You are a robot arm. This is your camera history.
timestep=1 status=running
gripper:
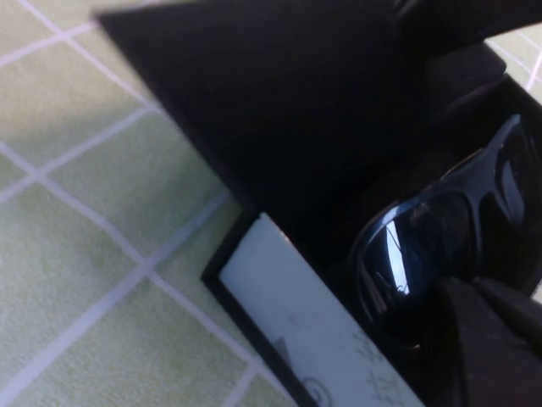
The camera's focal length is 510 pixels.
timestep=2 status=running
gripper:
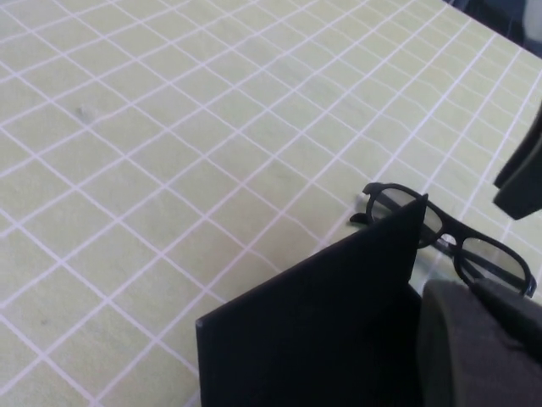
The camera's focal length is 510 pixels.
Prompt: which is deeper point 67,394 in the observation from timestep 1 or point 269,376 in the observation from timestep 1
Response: point 269,376 in the observation from timestep 1

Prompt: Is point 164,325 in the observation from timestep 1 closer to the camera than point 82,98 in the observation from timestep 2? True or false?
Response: true

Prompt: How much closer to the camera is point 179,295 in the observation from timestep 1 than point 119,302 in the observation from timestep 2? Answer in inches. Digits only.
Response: 6.9

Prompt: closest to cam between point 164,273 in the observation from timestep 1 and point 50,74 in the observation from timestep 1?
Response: point 164,273 in the observation from timestep 1

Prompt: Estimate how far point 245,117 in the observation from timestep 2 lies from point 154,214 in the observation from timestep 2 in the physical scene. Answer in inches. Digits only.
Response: 5.5

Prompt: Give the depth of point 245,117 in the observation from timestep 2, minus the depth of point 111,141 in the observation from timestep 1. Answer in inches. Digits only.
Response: 11.8

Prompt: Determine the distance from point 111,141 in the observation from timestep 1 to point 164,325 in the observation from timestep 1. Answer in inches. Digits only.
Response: 2.4

